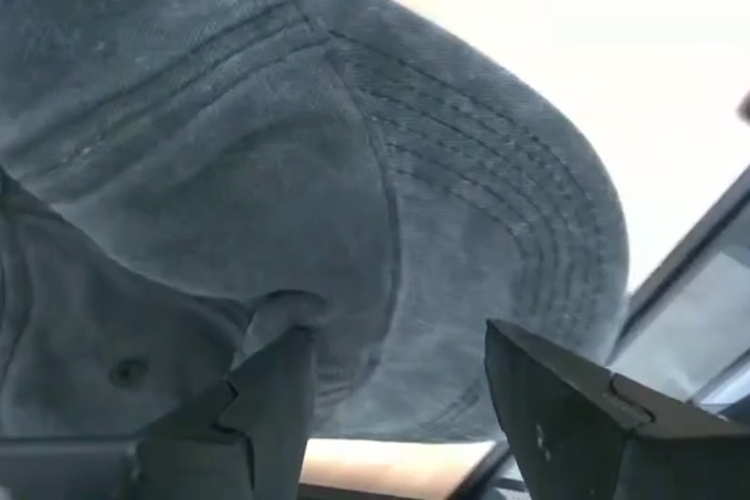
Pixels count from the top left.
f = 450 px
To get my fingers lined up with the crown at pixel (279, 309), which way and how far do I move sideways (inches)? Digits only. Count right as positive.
-1.1

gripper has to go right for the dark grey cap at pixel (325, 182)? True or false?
False

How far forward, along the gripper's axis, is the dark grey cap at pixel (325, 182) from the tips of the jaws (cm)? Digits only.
0.6

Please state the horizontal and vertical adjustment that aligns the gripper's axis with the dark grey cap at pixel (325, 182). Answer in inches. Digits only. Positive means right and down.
(-0.7, -1.4)

